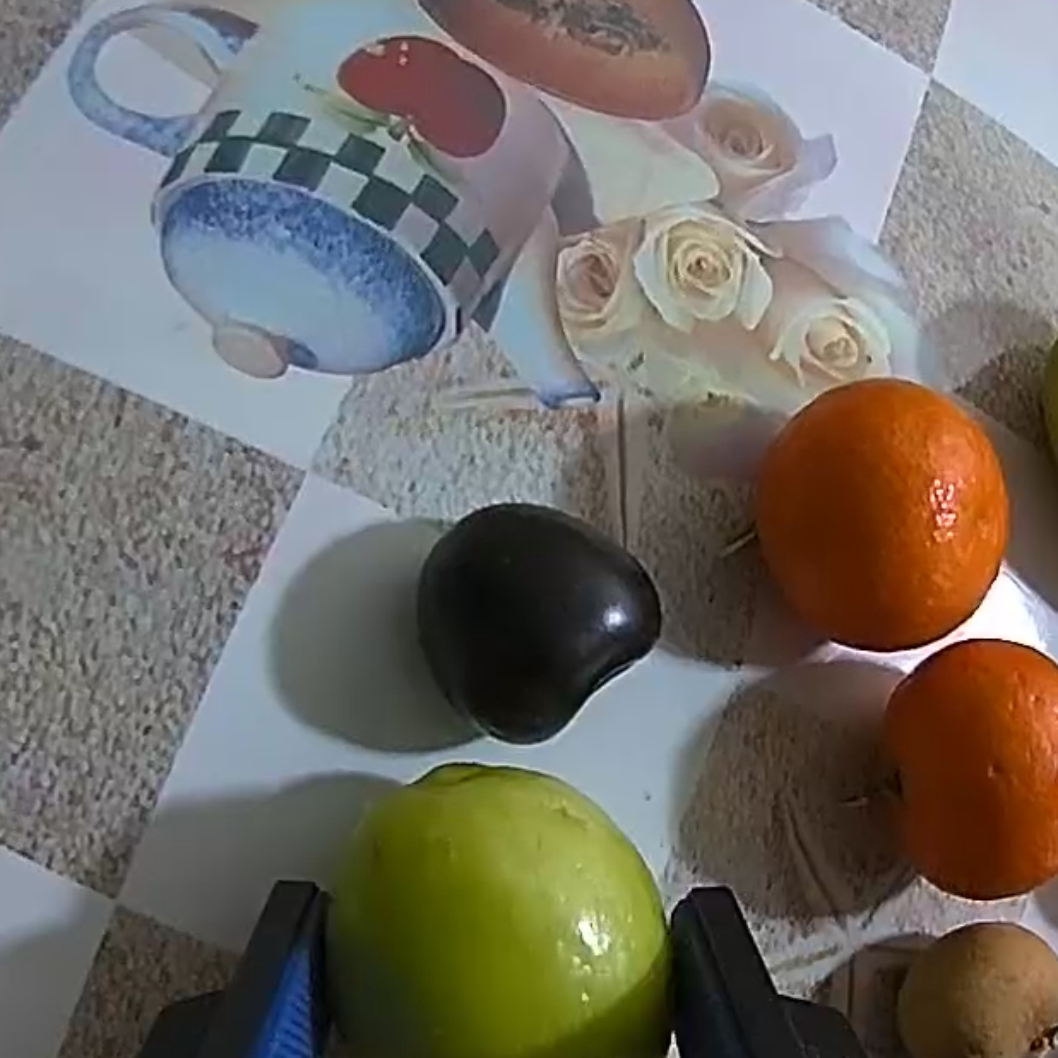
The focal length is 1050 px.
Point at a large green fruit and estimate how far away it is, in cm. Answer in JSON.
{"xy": [495, 962], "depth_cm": 10.0}
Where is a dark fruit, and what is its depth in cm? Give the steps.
Pixel: (534, 606)
Endpoints: (441, 687), (605, 538)
Size in pixels = √((605 − 441)² + (687 − 538)²) = 222 px
Real size ≈ 2.6 cm
Depth = focal length × real size / size in pixels = 1050 × 2.6 / 222 = 12.3 cm
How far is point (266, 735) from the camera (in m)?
0.131
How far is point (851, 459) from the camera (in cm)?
12.3
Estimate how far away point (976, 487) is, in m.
0.124
